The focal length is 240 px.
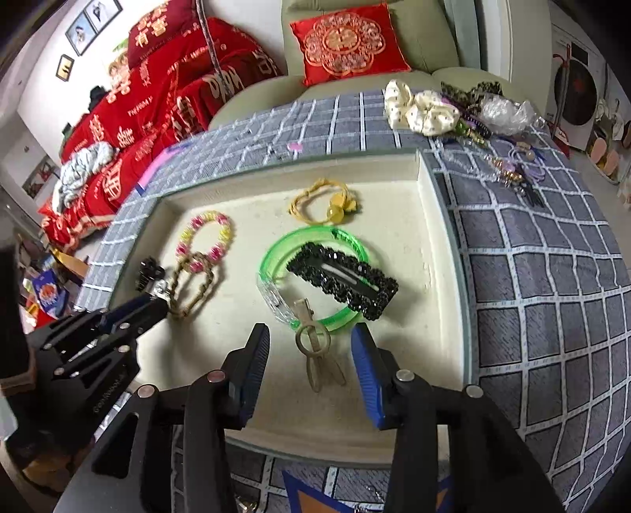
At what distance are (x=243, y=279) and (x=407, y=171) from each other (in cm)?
16.1

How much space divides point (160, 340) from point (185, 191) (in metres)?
0.163

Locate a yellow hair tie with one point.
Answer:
(323, 205)

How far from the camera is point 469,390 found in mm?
62

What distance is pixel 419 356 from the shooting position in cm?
12.4

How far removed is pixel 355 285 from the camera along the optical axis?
13.7 centimetres

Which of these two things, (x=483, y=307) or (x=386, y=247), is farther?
(x=386, y=247)

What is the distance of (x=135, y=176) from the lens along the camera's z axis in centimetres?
95.5

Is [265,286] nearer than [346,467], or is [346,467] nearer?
[346,467]

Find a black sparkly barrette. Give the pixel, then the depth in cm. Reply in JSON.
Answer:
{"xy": [344, 281], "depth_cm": 14.1}

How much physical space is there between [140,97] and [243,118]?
151.8 cm

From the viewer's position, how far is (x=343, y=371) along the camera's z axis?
0.132m

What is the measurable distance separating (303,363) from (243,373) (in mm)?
70

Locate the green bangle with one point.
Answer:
(316, 237)

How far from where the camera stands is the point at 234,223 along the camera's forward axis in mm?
220

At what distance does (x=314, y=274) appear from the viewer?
0.506 ft

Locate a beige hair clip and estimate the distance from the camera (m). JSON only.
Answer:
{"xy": [318, 362], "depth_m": 0.134}

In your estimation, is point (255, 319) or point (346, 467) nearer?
point (346, 467)

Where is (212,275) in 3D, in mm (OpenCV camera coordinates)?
(-79, 5, 188)

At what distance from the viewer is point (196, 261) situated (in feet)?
0.651

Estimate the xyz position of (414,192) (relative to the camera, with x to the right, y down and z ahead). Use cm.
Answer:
(8.8, -6.5, 18.3)
